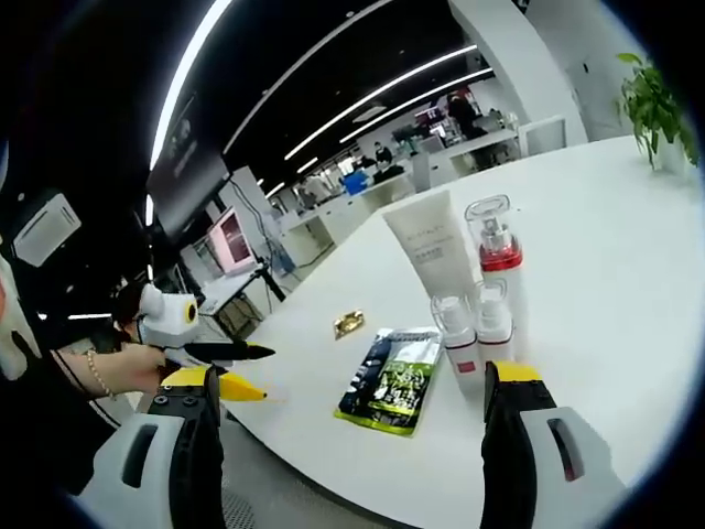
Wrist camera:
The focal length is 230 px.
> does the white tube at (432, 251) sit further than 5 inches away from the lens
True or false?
true
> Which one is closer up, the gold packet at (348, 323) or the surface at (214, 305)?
gold packet at (348, 323)
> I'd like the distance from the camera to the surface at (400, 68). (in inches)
125.7
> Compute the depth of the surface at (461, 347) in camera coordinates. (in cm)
16.3
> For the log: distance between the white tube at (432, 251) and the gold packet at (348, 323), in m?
0.293
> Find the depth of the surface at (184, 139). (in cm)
57.8
